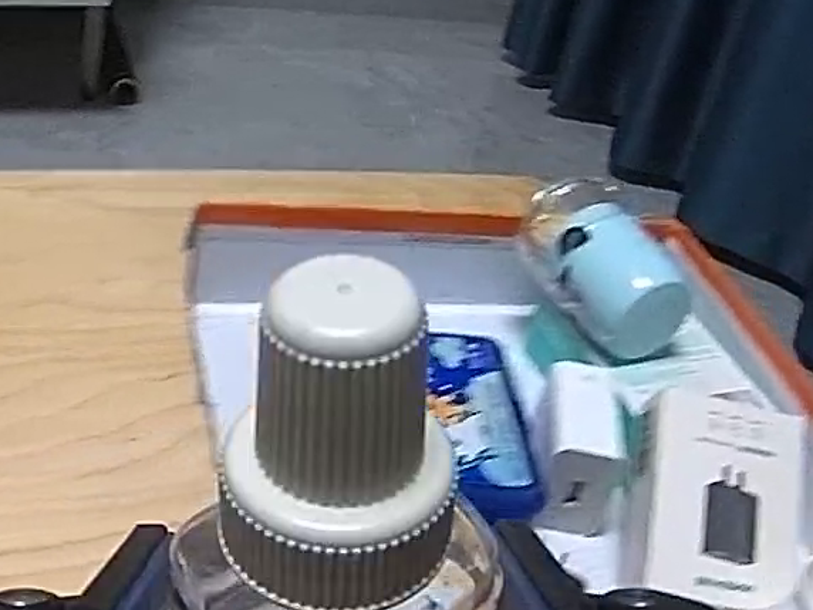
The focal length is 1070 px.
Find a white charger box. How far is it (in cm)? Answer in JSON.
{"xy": [729, 504], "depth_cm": 34.0}
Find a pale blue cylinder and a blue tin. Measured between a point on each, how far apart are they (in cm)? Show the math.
Pale blue cylinder: at (609, 283), depth ≈ 40.0 cm
Blue tin: at (488, 425), depth ≈ 36.6 cm
Gap across the image ≈ 7.2 cm
Depth gap = 40.0 - 36.6 = 3.4 cm
Straight-line distance = sqrt(gap across the image^2 + depth gap^2) = sqrt(7.2^2 + 3.4^2) = 8.0 cm
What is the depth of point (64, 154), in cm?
129.2
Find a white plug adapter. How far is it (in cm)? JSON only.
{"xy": [587, 461], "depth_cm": 35.6}
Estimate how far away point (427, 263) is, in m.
0.459
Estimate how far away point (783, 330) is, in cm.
126.4
